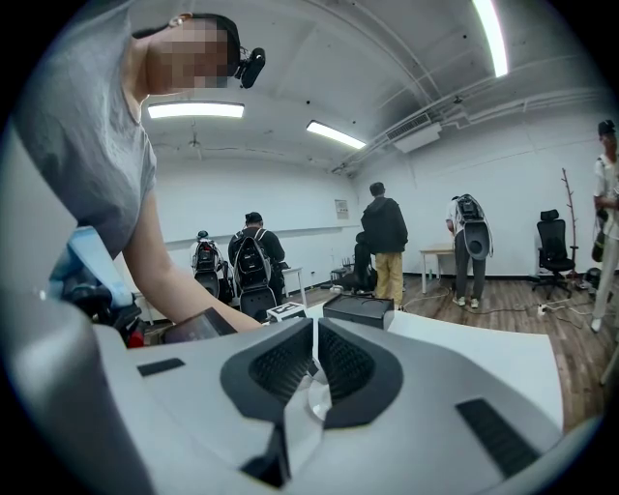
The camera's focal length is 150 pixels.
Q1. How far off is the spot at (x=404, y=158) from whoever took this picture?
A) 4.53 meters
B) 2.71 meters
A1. B) 2.71 meters

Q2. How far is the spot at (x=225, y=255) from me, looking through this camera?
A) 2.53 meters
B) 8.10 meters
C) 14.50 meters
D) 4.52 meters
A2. A) 2.53 meters

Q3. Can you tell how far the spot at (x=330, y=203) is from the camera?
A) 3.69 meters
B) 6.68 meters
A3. A) 3.69 meters

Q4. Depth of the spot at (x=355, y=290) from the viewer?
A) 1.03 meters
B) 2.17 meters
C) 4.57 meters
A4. B) 2.17 meters

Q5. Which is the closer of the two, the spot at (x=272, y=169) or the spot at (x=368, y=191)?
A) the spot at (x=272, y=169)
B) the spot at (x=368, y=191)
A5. A) the spot at (x=272, y=169)

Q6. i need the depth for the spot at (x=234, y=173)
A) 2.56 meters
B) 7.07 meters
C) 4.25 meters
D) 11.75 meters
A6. A) 2.56 meters

